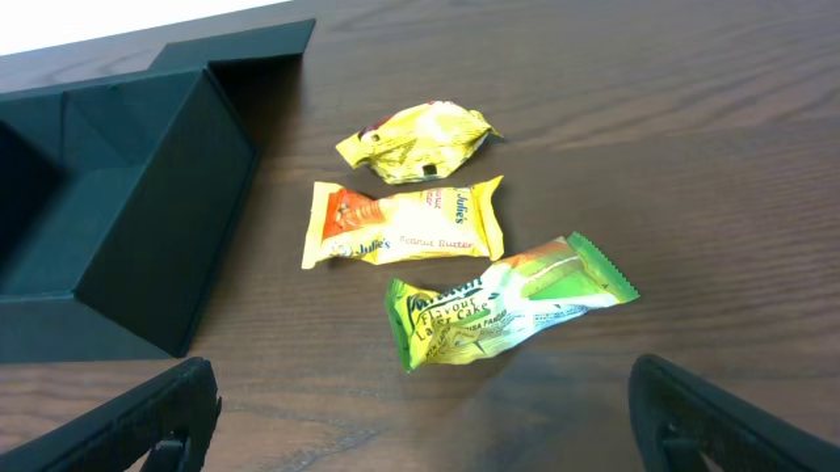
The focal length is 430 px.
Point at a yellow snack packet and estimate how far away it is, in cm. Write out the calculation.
Location: (427, 223)
Edges: (308, 225), (495, 218)
Apparent span = sqrt((495 - 308)**2 + (225 - 218)**2) = 187 px
Physical span ~ 11.4 cm
Depth = focal length * physical span / apparent span = 430 * 11.4 / 187 = 26.2 cm
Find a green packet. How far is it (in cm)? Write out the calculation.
Location: (544, 286)
Edges: (502, 260), (522, 340)
Apparent span = sqrt((522 - 502)**2 + (340 - 260)**2) = 82 px
Physical span ~ 4.2 cm
Depth = focal length * physical span / apparent span = 430 * 4.2 / 82 = 22.0 cm
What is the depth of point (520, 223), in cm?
26.3
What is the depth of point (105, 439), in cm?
6.6
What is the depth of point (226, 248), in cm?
29.2
